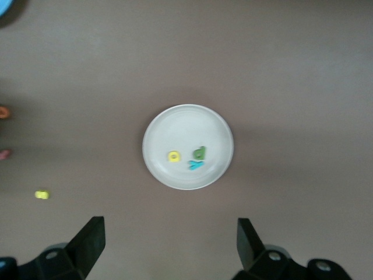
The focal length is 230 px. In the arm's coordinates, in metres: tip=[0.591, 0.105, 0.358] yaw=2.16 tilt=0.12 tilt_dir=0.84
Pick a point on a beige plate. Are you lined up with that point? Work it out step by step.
Beige plate: pixel (186, 125)
Going straight down, the gripper lands at: (176, 131)
Gap right in the image ≈ 0.023 m
Gap up in the image ≈ 0.013 m
Image right, in the arm's axes = (cos(yaw), sin(yaw)) = (cos(2.16), sin(2.16)) = (-0.556, 0.831)
Image up, in the arm's axes = (-sin(yaw), cos(yaw)) = (-0.831, -0.556)
Move = gap right * image right + gap up * image up = 0.023 * (-0.556, 0.831) + 0.013 * (-0.831, -0.556) = (-0.024, 0.012) m
Target = tip + move = (0.591, 0.105) + (-0.024, 0.012) = (0.567, 0.117) m
Distance to move = sqrt((-0.024)^2 + 0.012^2) = 0.027 m
Lined up (within 0.02 m)? 0.027 >= 0.02, so no
